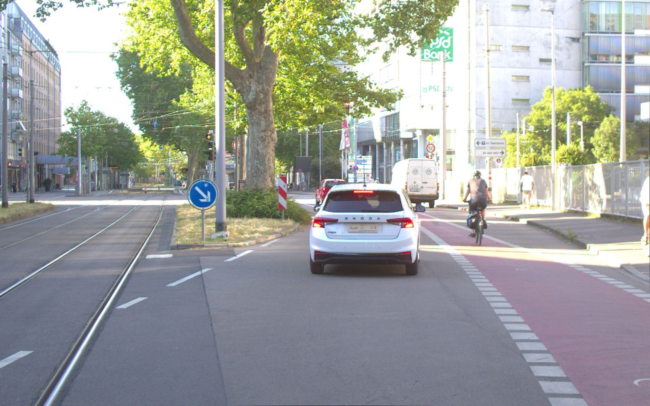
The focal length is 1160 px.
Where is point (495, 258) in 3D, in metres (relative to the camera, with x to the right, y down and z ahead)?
(3.41, 1.16, 22.89)

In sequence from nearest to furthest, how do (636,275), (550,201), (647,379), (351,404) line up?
1. (351,404)
2. (647,379)
3. (636,275)
4. (550,201)

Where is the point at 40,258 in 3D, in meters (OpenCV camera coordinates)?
(-5.36, 1.13, 22.00)

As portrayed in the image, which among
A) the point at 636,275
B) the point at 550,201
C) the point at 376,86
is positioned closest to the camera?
the point at 636,275

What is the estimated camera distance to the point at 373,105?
49232 mm

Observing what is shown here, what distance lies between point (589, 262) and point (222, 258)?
7.05m

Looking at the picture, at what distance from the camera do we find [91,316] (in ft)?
42.5

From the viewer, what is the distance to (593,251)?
2613 centimetres

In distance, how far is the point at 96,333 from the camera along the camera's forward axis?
1171 centimetres

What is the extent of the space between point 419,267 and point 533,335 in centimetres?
615

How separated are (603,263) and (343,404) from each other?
15176 mm

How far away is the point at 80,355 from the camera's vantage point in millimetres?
10152

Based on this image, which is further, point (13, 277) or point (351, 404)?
point (13, 277)

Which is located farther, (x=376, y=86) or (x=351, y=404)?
(x=376, y=86)

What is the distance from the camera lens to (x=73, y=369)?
949 cm

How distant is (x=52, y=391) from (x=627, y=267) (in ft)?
48.5

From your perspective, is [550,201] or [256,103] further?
[550,201]

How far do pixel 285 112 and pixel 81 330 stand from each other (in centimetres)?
3481

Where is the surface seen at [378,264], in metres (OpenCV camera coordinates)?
(0.84, 0.97, 17.46)

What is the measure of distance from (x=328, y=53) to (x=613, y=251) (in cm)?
2718

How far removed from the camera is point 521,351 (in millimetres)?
10465

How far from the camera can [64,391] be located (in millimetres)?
8633

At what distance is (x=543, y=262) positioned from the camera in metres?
22.0
